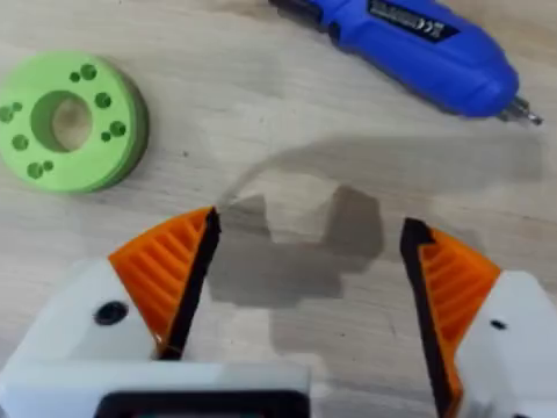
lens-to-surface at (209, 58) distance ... 27.3cm
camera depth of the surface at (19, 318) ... 29.3cm
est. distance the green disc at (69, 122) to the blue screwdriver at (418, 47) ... 21.9cm
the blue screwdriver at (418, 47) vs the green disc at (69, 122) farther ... the green disc
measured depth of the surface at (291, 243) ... 27.6cm
